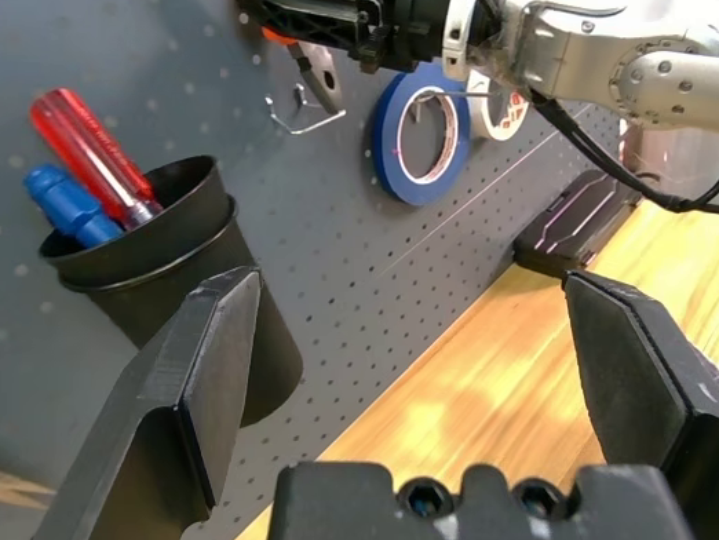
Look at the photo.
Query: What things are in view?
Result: A pegboard with black cups, a red handle, a blue handle, tape rolls, a metal hook and pliers, plus a wooden surface, a black box-like object and robot arm parts.
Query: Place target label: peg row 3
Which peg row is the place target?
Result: Peg row 3
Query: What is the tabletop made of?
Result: Wood
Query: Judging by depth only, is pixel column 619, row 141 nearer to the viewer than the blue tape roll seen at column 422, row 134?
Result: No
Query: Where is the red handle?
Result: It is in the black cup, next to the blue handle.
